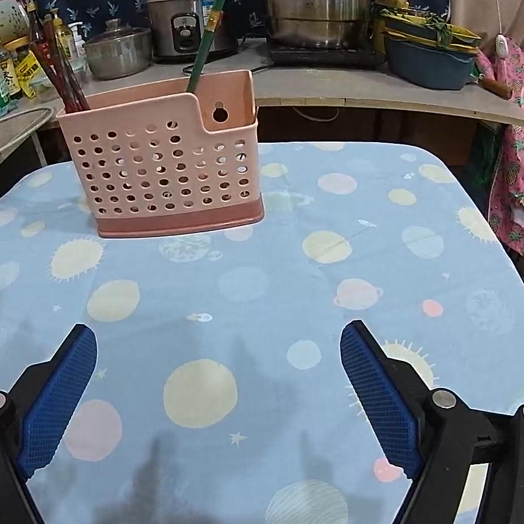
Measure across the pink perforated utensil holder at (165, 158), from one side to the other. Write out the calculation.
Actual size ~ 16.1 cm
Edges: (151, 82), (175, 234)
Size in pixels = sqrt((175 - 151)**2 + (234 - 82)**2) = 154 px
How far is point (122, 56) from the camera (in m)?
0.781
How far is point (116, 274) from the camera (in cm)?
32.9
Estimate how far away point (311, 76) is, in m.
0.671
